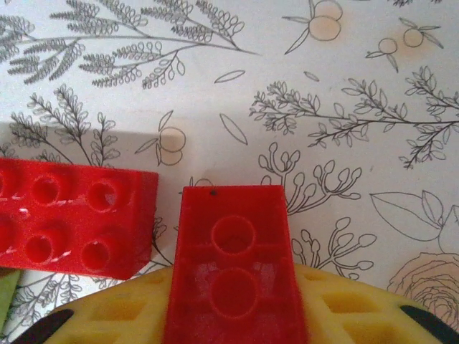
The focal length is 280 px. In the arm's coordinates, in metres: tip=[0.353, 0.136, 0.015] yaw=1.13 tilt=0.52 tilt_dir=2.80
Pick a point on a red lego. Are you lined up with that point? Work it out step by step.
Red lego: at (233, 251)
Spot straight below the gripper: (235, 278)
Gap right in the picture ≈ 0.001 m
Gap up in the picture ≈ 0.013 m
Picture right, in the arm's axes = (cos(yaw), sin(yaw)) = (cos(1.13), sin(1.13)) = (0.427, 0.904)
Picture up, in the arm's axes = (-sin(yaw), cos(yaw)) = (-0.904, 0.427)
Move = gap right × picture right + gap up × picture up = 0.001 × (0.427, 0.904) + 0.013 × (-0.904, 0.427) = (-0.011, 0.006) m
New position = tip + move = (0.353, 0.136) + (-0.011, 0.006) = (0.342, 0.142) m
Distance to move = √((-0.011)² + 0.006²) = 0.013 m
Lined up (within 0.02 m)? 0.013 < 0.02, so yes
